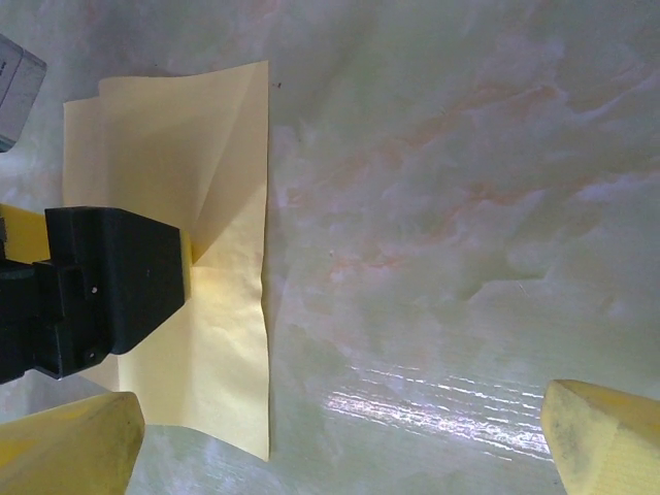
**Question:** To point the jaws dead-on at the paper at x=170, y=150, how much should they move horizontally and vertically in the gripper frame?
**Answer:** 9.2 centimeters left, 2.8 centimeters up

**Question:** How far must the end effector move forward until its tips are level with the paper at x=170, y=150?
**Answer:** 15.6 centimeters

